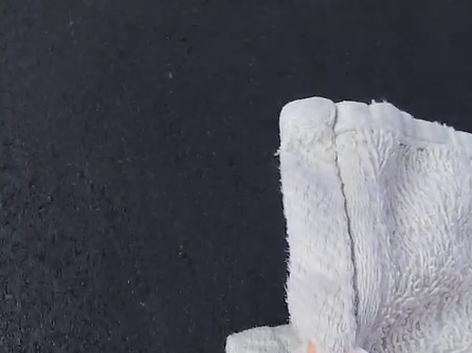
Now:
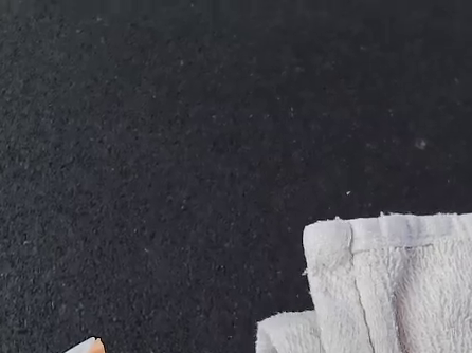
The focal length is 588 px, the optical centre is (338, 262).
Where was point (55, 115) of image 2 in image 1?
[26, 142]
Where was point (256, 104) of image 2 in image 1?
[258, 117]
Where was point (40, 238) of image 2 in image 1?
[23, 291]
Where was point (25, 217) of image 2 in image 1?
[4, 266]
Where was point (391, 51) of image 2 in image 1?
[413, 43]
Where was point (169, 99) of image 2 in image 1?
[155, 116]
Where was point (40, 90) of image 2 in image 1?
[8, 112]
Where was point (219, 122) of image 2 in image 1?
[215, 141]
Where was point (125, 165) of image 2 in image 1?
[109, 200]
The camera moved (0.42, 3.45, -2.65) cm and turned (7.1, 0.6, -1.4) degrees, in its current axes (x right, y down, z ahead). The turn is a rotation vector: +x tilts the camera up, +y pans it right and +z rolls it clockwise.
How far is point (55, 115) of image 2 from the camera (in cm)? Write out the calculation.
Same point in image 1: (26, 142)
Lens distortion: too large to triangulate
Depth by eye ~ 19.3 cm
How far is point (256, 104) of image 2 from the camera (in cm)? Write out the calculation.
Same point in image 1: (258, 117)
Lens distortion: too large to triangulate
Depth by eye ~ 20.8 cm
